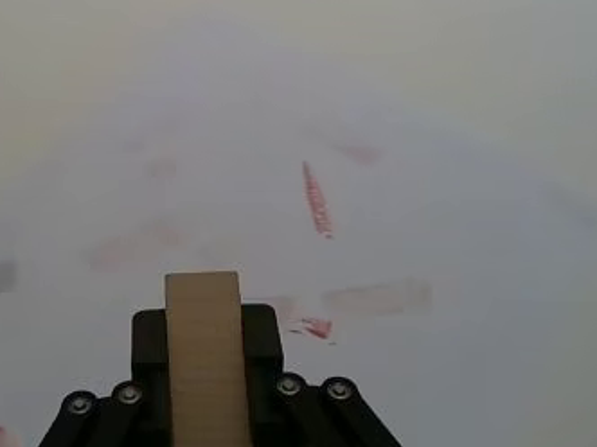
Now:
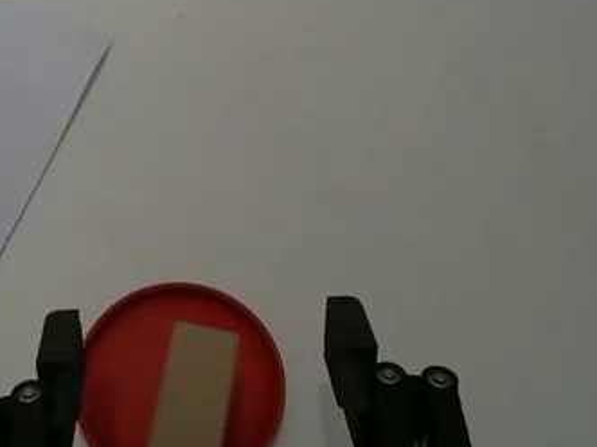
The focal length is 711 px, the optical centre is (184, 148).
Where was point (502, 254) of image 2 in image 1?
out of view
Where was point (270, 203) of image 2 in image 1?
out of view
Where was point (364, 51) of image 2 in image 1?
out of view
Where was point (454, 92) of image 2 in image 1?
out of view
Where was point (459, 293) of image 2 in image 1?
out of view
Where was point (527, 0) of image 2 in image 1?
out of view
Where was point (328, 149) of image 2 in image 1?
out of view
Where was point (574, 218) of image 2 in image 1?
out of view
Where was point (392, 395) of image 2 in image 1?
on the gripper
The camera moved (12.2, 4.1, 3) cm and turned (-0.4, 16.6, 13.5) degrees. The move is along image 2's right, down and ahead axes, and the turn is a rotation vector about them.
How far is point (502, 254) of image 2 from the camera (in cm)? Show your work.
In image 1: out of view, so can't triangulate
Estimated depth ≈ 26.8 cm
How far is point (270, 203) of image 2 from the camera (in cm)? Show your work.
In image 1: out of view, so can't triangulate
Estimated depth ≈ 27.4 cm
